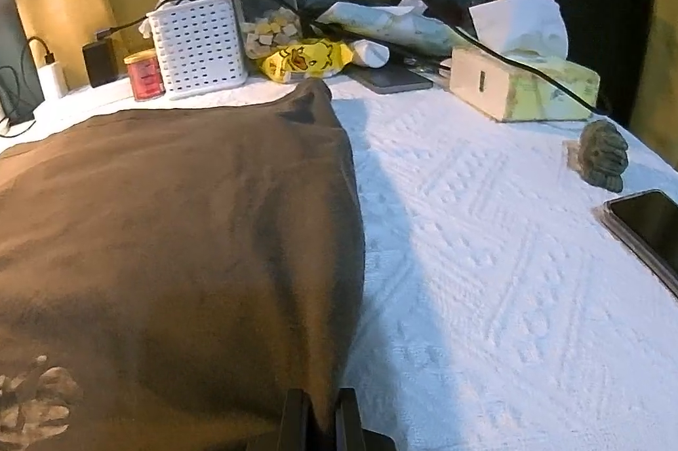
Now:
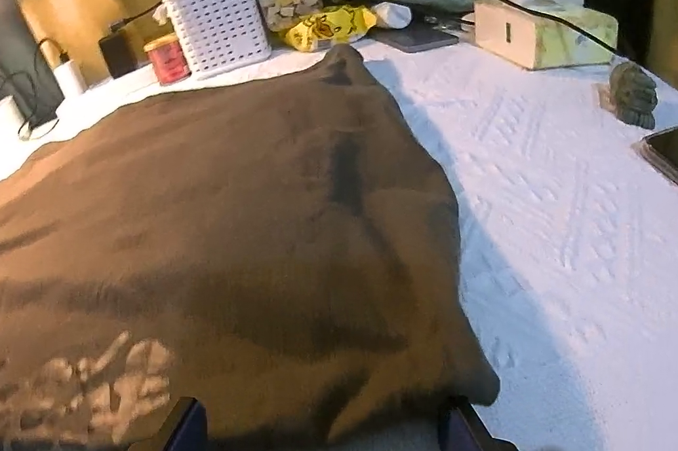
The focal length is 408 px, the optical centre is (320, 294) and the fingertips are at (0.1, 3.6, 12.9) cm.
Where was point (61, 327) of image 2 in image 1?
out of view
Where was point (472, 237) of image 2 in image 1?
[391, 301]
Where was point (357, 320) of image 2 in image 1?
[247, 380]
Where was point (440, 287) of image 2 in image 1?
[331, 354]
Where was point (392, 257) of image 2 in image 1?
[294, 317]
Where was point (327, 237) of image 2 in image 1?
[238, 287]
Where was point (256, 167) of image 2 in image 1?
[194, 202]
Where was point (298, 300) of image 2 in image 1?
[199, 350]
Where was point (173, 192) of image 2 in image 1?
[114, 216]
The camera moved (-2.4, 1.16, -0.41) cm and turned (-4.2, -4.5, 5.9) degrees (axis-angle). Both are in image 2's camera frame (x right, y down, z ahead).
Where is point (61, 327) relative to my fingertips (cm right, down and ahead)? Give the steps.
In image 1: out of view, so can't triangulate
Depth by eye ≈ 17.8 cm
Right of the camera ≈ -13.3 cm
Down from the camera ≈ 1.7 cm
From the fingertips = (right, down, depth) - fingertips = (-13.3, 1.7, 17.8) - (0.1, 3.6, 12.9) = (-13.4, -1.9, 4.9) cm
Would closing now pinch that exact spot? no
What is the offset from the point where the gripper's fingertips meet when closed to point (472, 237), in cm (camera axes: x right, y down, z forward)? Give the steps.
In image 1: (391, 301)
Lens distortion: too large to triangulate
Depth by eye ≈ 16.7 cm
Right of the camera ≈ 6.6 cm
Down from the camera ≈ -2.5 cm
From the fingertips = (right, down, depth) - fingertips = (6.6, -2.5, 16.7) - (0.1, 3.6, 12.9) = (6.5, -6.1, 3.8) cm
Would closing now pinch that exact spot? no
